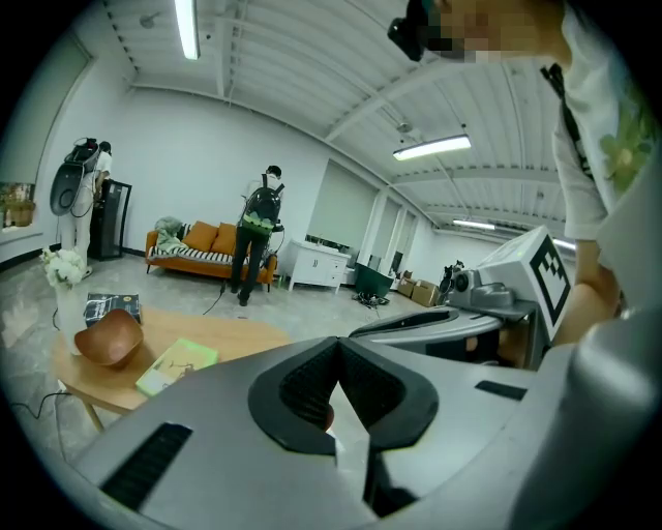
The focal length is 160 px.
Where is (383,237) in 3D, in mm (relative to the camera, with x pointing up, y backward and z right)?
(701, -4113, 1329)

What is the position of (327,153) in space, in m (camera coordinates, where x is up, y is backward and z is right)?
(2.072, -2.591, -0.134)

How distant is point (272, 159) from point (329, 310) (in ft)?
8.34

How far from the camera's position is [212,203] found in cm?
191.6

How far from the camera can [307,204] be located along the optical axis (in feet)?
8.81

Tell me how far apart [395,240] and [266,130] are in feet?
13.04

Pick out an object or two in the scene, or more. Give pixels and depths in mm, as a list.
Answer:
- table (244, 334): 581 mm

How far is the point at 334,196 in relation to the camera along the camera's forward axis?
3.06m

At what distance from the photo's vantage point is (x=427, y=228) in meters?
4.82

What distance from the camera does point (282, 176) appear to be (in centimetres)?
234.7

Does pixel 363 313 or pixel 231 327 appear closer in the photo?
pixel 231 327

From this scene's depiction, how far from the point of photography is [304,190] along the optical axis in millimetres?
2596

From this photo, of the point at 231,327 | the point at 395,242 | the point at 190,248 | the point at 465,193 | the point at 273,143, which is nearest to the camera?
the point at 231,327

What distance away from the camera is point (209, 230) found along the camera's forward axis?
1825 mm

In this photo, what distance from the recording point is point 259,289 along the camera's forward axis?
2.06 m

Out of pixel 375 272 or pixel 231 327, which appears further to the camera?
pixel 375 272

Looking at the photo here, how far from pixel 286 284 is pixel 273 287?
30.1 cm

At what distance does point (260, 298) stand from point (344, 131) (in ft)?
9.71
